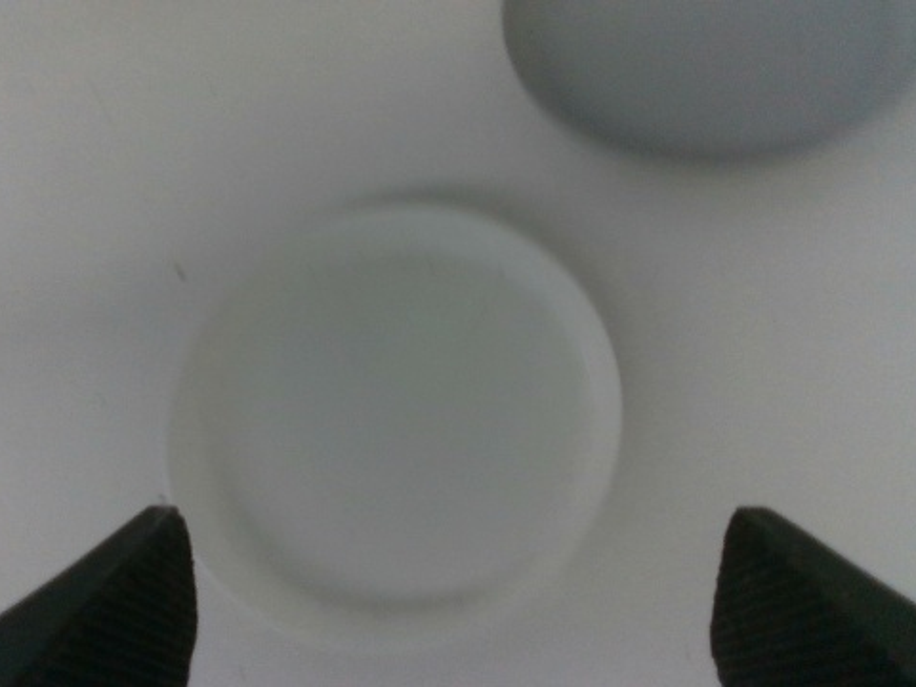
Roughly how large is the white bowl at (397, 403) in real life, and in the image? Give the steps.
Physical span: about 18.9 cm
Opposite edges: (255, 611), (537, 245)
Span in the image = sqrt((537 - 255)^2 + (611 - 245)^2) = 462 px
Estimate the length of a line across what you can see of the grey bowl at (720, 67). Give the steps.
Physical span: about 16.3 cm
Opposite edges: (521, 80), (909, 80)
Span in the image = 909 - 521 = 388 px
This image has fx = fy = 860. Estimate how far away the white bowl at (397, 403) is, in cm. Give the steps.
Distance from the camera = focal length * physical span / span in the image = 860 * 18.9 / 462 = 35.2 cm
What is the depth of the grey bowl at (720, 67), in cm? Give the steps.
Distance from the camera = focal length * physical span / span in the image = 860 * 16.3 / 388 = 36.1 cm
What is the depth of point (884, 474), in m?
0.33
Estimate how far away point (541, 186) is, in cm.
38.0
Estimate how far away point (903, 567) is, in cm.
31.7
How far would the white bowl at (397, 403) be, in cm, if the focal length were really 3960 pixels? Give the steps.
Distance from the camera = focal length * physical span / span in the image = 3960 * 18.9 / 462 = 162.0 cm
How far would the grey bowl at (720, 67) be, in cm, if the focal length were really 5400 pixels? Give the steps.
Distance from the camera = focal length * physical span / span in the image = 5400 * 16.3 / 388 = 226.9 cm
